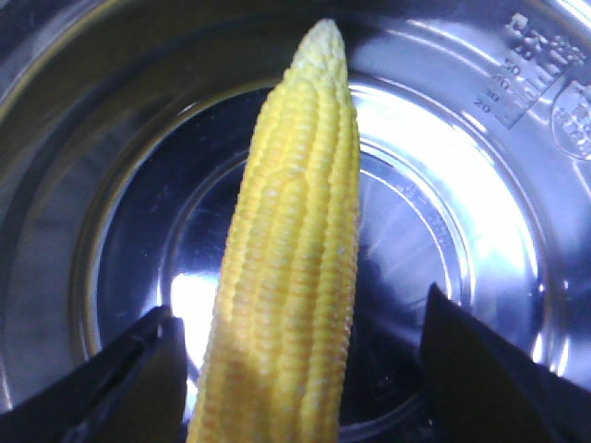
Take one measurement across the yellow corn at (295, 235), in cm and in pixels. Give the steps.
Actual size ≈ 4.0 cm
Edges: (230, 227), (357, 243)
Apparent size = √((357 - 230)² + (243 - 227)²) = 128 px
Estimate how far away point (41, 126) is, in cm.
15.1
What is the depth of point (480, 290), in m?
0.18
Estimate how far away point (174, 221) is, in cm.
19.7
